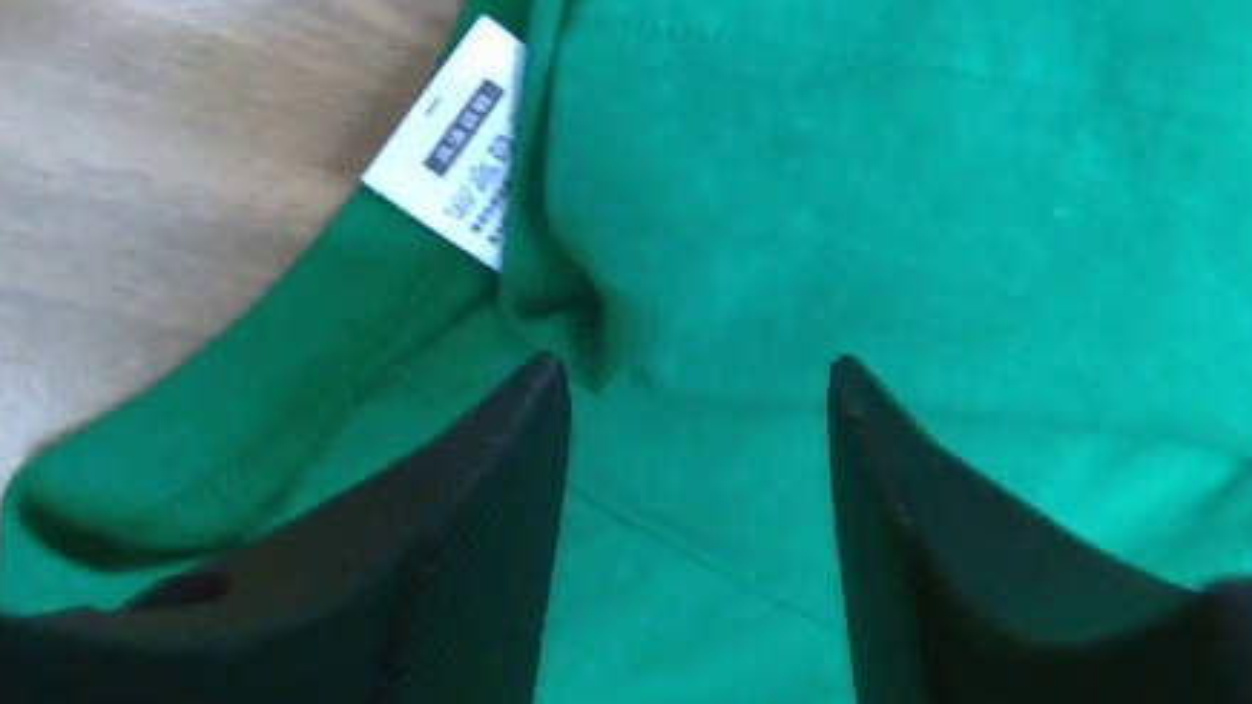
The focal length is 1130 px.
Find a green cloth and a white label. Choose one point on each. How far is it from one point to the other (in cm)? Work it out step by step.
Green cloth: at (951, 61), depth ≈ 18.9 cm
White label: at (440, 168), depth ≈ 16.8 cm
Offset in the image plane ≈ 8.3 cm
Depth offset = 18.9 - 16.8 = 2.1 cm
Total distance = √(offset in the image plane² + depth offset²) = √(8.3² + 2.1²) = 8.6 cm
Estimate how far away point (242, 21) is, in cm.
16.6
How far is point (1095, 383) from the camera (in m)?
0.20
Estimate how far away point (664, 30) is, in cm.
17.7
